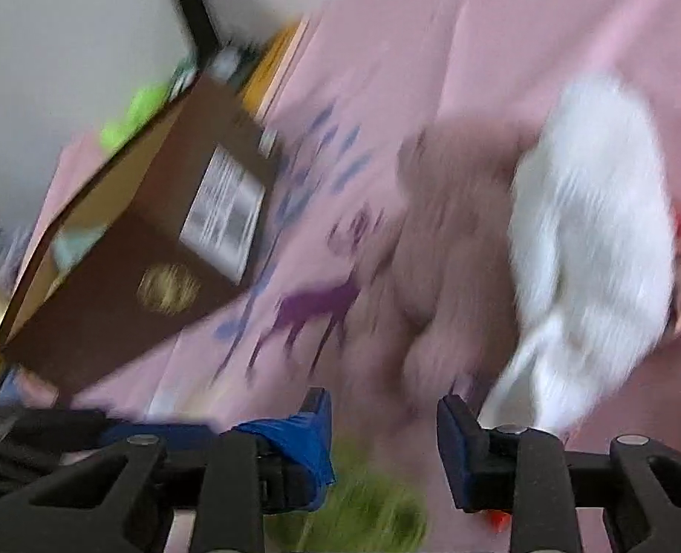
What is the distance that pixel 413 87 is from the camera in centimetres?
41.8

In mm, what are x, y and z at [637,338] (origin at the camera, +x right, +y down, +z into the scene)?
(90, 19, 151)

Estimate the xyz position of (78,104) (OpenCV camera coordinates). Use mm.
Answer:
(-522, -333, 966)

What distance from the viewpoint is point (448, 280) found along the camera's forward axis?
0.21 metres

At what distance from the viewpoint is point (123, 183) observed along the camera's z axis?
57.9 cm

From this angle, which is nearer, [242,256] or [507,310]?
[507,310]

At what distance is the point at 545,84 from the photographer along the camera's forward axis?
11.79 inches

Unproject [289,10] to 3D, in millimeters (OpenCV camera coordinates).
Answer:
(-82, -391, 748)

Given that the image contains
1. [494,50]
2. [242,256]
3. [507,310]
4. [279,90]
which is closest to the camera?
[507,310]

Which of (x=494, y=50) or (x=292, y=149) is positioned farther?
(x=292, y=149)

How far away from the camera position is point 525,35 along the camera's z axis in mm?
352

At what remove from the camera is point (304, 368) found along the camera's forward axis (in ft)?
1.02

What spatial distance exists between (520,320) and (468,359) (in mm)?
24

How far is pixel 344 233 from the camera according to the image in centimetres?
36.1

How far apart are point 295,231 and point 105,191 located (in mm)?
297

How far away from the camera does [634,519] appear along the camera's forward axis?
6.4cm

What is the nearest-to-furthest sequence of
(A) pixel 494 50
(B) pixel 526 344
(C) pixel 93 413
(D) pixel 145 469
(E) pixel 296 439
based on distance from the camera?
(D) pixel 145 469, (E) pixel 296 439, (B) pixel 526 344, (C) pixel 93 413, (A) pixel 494 50

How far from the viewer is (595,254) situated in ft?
0.51

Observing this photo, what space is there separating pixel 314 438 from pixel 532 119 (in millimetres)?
247

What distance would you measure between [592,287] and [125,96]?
0.97 m

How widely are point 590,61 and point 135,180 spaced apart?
47.3 centimetres

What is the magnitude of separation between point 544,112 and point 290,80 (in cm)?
40.8

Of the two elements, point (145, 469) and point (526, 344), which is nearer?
point (145, 469)
